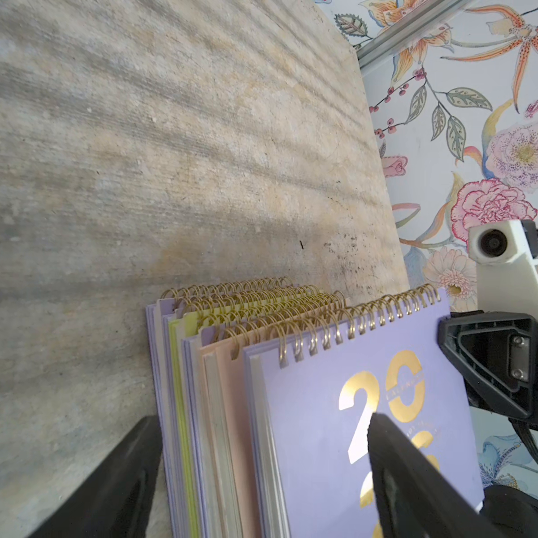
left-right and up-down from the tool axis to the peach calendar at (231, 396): 2 cm to the left, 3 cm down
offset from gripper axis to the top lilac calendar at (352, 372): 4 cm to the right, 3 cm down
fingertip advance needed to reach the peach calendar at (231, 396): 4 cm
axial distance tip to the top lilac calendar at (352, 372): 5 cm
